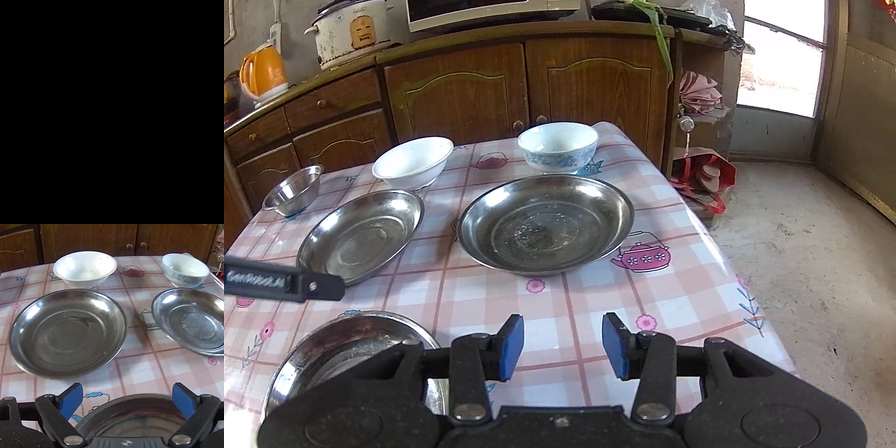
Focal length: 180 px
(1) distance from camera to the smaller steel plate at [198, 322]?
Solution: 364 mm
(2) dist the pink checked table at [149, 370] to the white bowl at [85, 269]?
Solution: 326 mm
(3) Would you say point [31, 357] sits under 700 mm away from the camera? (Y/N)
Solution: Y
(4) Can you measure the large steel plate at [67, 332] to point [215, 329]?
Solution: 304 mm
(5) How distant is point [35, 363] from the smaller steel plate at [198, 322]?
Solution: 331 mm
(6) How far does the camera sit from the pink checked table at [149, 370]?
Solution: 283 mm
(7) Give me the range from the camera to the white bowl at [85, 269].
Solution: 467 mm
